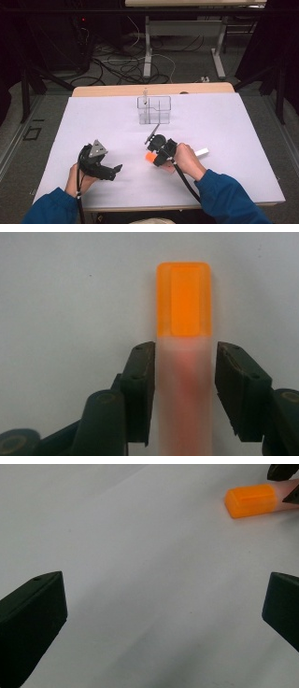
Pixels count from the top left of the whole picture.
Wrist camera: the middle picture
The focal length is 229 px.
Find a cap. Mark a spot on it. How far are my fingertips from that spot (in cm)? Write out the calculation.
Where the fingertips would meet: at (183, 364), depth: about 11.2 cm
Cap: at (183, 300), depth: about 10.3 cm
Ahead = object depth - fingertip depth = 10.3 - 11.2 = -0.9 cm
Right of the fingertips: about -0.1 cm
Down from the fingertips: about -3.0 cm
Distance = sqrt(ahead^2 + right^2 + down^2) = sqrt((-0.9)^2 + (-0.1)^2 + (-3.0)^2) = 3.1 cm
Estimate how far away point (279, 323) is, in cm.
12.0
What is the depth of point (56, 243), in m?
0.118
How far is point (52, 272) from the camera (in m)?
0.118
